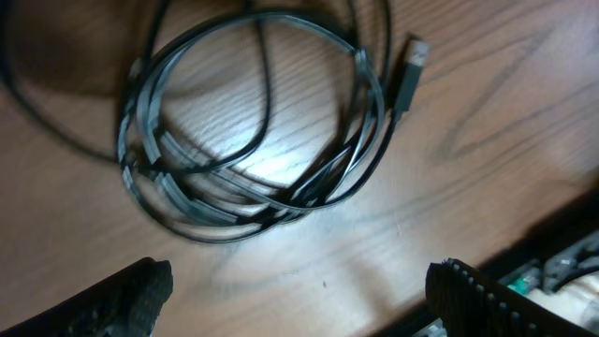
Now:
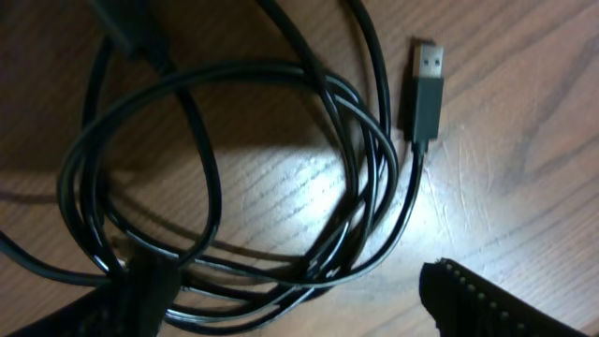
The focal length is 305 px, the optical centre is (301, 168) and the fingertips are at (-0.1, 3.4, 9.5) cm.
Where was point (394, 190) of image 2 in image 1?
[370, 146]
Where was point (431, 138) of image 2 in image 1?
[405, 110]
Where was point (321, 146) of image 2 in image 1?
[328, 98]
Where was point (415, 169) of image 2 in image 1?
[388, 132]
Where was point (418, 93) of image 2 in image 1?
[405, 74]
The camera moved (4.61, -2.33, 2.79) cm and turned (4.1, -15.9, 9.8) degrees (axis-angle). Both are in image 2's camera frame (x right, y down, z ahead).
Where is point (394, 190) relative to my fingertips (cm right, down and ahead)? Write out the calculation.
Same point in image 1: (370, 146)
Lens distortion: small
Without the rotation = (370, 146) rotated by (-4.1, 15.9, -9.8) degrees = (463, 146)
Parallax in x = 463 − 394 = 69 px
Pixels from centre = 463 − 301 = 162 px
Depth = (focal length × move right − pixels from centre × move ahead) / parallax = (305 × 4.61 − 162 × 2.79) / 69 = (1406.05 − 451.98) / 69 = 954.07 / 69 = 13.8 cm
Right of the camera = (x − centre x) × depth / focal length = (394 − 301) × 13.8 / 305 = 4.2 cm
Down from the camera = (y − centre y) × depth / focal length = (190 − 168) × 13.8 / 305 = 1.0 cm
Offset = (right, down, depth) − fingertips = (4.2, 1.0, 13.8) − (-0.1, 3.4, 9.5) = (4.3, -2.4, 4.3) cm
Between the fingers? no
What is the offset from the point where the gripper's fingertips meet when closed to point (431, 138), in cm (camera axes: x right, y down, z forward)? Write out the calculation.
Same point in image 1: (405, 110)
Lens distortion: small
Without the rotation = (405, 110) rotated by (-4.1, 15.9, -9.8) degrees = (498, 99)
Parallax in x = 498 − 431 = 67 px
Pixels from centre = 498 − 301 = 197 px
Depth = (focal length × move right − pixels from centre × move ahead) / parallax = (305 × 4.61 − 197 × 2.79) / 67 = (1406.05 − 549.63) / 67 = 856.42 / 67 = 12.8 cm
Right of the camera = (x − centre x) × depth / focal length = (431 − 301) × 12.8 / 305 = 5.5 cm
Down from the camera = (y − centre y) × depth / focal length = (138 − 168) × 12.8 / 305 = -1.3 cm
Offset = (right, down, depth) − fingertips = (5.5, -1.3, 12.8) − (-0.1, 3.4, 9.5) = (5.6, -4.7, 3.3) cm
Between the fingers? no
